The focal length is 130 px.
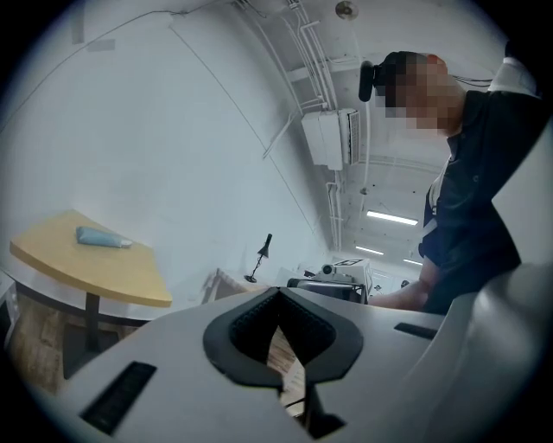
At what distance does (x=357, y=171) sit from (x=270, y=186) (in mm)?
1908

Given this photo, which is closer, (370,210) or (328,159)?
(328,159)

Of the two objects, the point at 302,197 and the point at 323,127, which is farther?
the point at 302,197

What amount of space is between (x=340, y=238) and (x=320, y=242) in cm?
97.8

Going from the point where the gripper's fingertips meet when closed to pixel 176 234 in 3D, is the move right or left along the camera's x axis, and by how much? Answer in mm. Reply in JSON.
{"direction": "left", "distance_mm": 764}

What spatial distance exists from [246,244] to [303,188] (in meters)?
1.415

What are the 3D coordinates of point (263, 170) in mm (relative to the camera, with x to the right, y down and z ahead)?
(-135, -584, 1429)

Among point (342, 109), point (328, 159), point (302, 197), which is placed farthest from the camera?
point (302, 197)

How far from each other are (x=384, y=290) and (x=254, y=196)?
235.31 inches

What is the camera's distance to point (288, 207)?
2.002 m

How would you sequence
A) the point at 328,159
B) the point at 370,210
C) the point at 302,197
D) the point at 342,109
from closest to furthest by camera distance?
the point at 342,109
the point at 328,159
the point at 302,197
the point at 370,210

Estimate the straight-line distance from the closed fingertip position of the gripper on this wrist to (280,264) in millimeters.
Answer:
2218

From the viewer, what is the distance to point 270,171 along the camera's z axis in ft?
5.027

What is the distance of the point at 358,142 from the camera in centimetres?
143.0

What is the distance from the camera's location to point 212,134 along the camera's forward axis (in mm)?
892

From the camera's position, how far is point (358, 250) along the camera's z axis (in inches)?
199.75

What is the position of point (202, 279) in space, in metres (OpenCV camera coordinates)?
(-0.694, 0.548, 1.105)

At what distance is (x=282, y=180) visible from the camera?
5.697ft

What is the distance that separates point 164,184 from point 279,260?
1.886m

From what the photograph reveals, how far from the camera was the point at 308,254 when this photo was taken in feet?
10.344

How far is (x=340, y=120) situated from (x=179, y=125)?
5.587 feet

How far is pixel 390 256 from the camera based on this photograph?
4137 millimetres

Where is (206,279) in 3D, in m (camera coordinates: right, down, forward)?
(-0.673, 0.558, 1.135)

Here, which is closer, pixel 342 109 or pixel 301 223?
pixel 342 109

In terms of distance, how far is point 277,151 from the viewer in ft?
5.021

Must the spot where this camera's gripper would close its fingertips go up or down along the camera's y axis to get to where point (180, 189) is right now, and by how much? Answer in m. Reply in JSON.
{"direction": "up", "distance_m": 0.290}

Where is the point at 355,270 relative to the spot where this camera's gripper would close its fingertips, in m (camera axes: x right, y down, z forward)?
(0.120, 0.023, 0.071)
